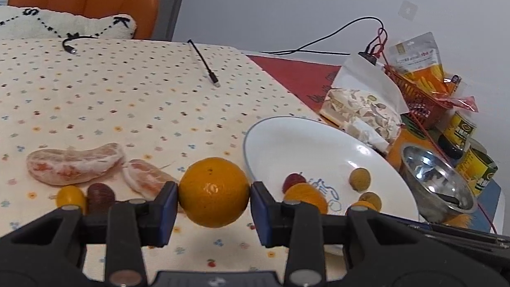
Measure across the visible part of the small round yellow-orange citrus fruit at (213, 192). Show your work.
Physical span ≈ 3.5 cm
Edge pixels: (213, 157), (213, 227)
Span in the image = 227 − 157 = 70 px
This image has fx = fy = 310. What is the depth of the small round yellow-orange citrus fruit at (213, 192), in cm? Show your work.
Distance from the camera = focal length × physical span / span in the image = 310 × 3.5 / 70 = 15.5 cm
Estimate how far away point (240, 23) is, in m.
1.385
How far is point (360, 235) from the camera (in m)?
0.078
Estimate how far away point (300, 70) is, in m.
0.700
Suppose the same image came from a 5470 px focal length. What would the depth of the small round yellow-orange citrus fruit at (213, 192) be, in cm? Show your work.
Distance from the camera = focal length × physical span / span in the image = 5470 × 3.5 / 70 = 273.5 cm
